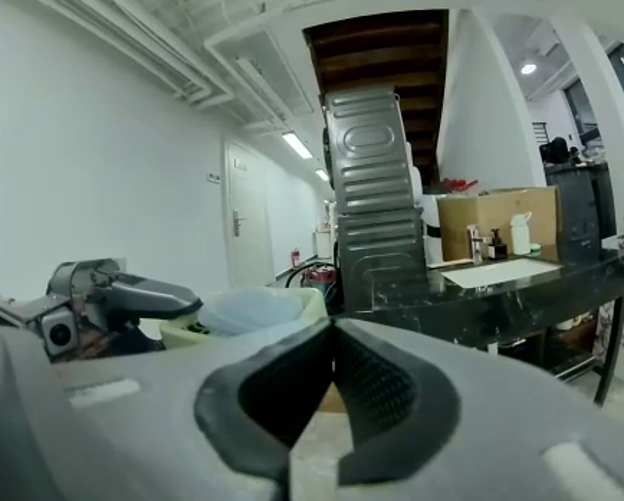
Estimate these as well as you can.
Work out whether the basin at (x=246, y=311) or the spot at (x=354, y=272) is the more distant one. The spot at (x=354, y=272) is the more distant one.
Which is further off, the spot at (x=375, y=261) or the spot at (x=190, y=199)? The farther one is the spot at (x=190, y=199).
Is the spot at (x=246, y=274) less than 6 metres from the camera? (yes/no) Yes
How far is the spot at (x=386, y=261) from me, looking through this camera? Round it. The depth is 1.3 metres.
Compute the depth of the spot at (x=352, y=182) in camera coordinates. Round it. Around 1.3 metres.
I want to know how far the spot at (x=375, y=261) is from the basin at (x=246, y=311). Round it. Around 1.2 metres, point to point.
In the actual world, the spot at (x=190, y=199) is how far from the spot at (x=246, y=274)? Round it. Close to 1.3 metres.
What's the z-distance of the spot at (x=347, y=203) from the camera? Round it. Somewhere near 1.3 metres.
